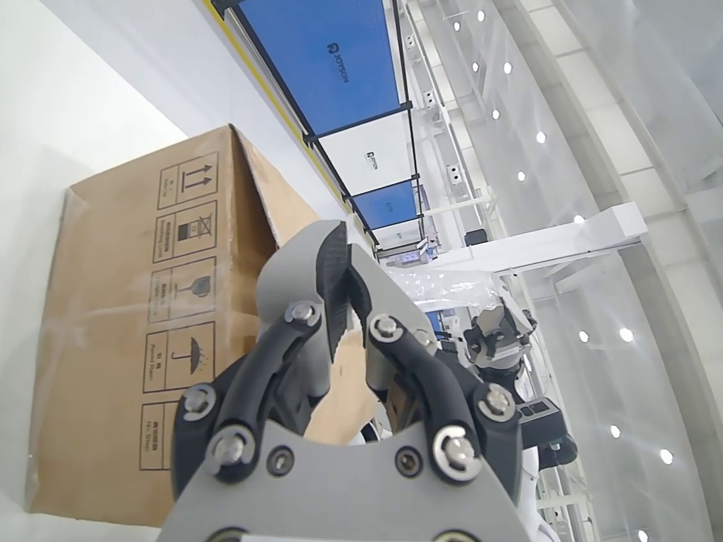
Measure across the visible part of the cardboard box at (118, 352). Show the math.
Real span ≈ 26.5 cm
Edges: (39, 511), (231, 127)
Span in the image = √((231 - 39)² + (511 - 127)²) = 429 px
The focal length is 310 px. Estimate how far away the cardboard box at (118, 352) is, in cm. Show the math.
Distance from the camera = focal length × real span / span in the image = 310 × 26.5 / 429 = 19.1 cm
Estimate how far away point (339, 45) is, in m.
2.405
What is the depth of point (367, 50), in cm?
248.5
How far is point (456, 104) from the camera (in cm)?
809.3
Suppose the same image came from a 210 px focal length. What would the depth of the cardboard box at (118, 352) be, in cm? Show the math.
Distance from the camera = focal length × real span / span in the image = 210 × 26.5 / 429 = 13.0 cm
